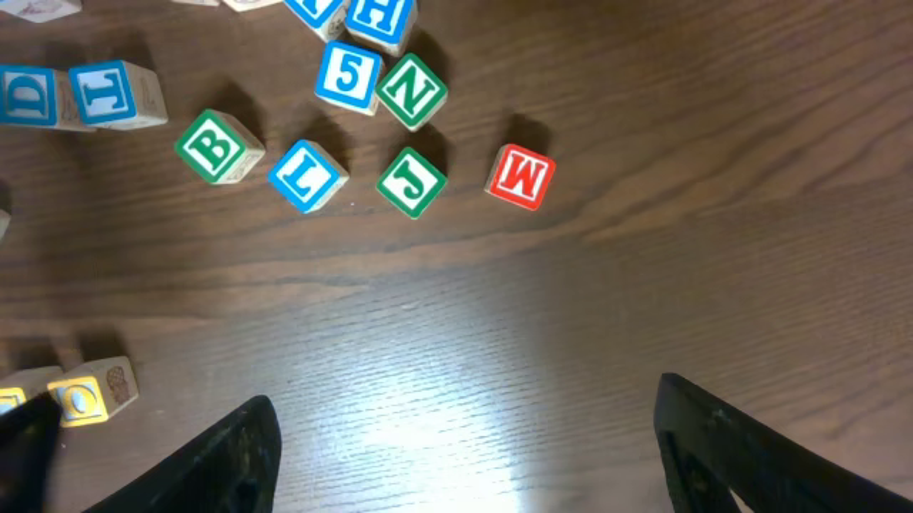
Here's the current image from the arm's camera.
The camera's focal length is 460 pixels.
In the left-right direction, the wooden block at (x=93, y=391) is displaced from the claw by 216 millimeters to the left.
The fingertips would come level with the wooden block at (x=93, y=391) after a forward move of 142 millimeters.
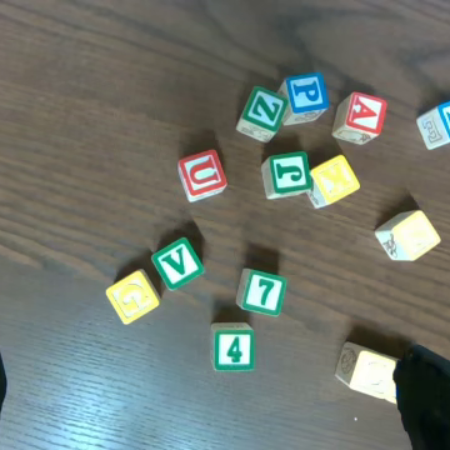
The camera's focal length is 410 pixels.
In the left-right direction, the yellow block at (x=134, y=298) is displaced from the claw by 46 millimeters to the left.
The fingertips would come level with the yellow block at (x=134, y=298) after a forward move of 175 millimeters.
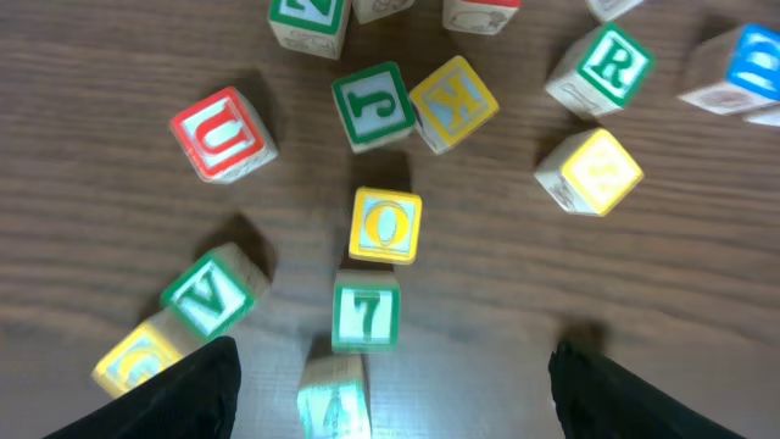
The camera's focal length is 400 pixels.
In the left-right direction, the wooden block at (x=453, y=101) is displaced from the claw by 28 millimeters to the right.
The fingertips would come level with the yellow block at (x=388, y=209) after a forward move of 88 millimeters.
